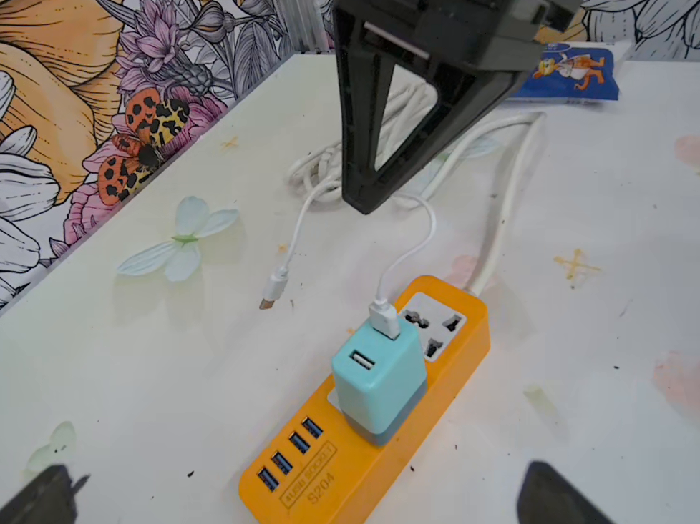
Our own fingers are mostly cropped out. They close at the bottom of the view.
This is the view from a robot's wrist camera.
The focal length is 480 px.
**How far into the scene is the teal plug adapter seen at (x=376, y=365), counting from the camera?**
Approx. 217 mm.

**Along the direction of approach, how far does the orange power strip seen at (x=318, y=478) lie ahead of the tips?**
Approx. 94 mm.

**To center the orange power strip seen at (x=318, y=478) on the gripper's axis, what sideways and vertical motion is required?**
8 mm right, 122 mm down.

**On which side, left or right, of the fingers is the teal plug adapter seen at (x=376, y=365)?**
Right.

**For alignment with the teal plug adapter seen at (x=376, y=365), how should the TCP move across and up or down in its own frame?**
33 mm right, 64 mm down.

